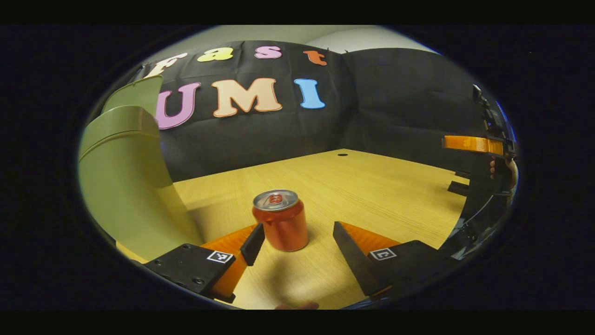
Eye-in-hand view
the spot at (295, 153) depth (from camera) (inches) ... 32.0
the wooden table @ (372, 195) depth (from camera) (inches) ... 12.8
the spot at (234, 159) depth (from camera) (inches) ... 27.0
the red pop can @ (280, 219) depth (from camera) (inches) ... 6.1
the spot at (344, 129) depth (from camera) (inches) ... 34.7
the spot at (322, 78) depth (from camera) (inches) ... 29.1
